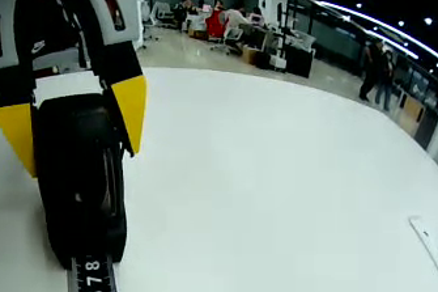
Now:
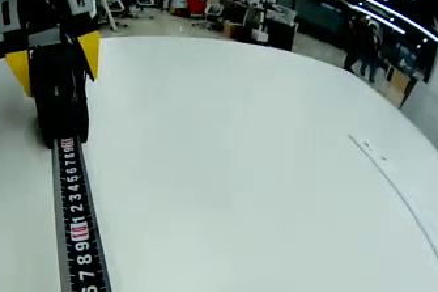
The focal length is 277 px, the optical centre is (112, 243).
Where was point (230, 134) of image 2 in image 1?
[307, 245]
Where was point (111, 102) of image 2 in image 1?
[150, 179]
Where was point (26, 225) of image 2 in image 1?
out of view
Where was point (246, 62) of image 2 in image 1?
[296, 110]
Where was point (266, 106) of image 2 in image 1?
[334, 186]
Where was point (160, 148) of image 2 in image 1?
[224, 281]
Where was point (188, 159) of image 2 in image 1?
out of view
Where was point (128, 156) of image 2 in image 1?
out of view
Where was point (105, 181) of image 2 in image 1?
out of view
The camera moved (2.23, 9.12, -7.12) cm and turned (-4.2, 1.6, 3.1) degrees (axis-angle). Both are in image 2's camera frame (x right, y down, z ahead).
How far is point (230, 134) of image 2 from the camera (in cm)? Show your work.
In image 1: (307, 245)
Lens distortion: too large to triangulate
Depth ≈ 24.6 cm
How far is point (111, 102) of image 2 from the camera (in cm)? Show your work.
In image 1: (150, 179)
Lens distortion: too large to triangulate
Depth ≈ 28.9 cm
